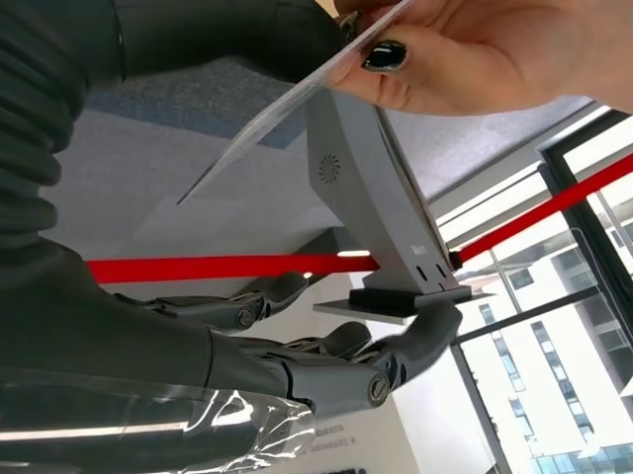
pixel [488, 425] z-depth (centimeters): 351.4
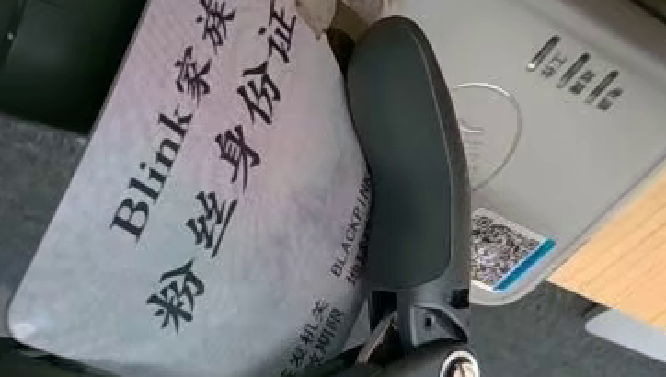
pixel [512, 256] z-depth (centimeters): 18.7
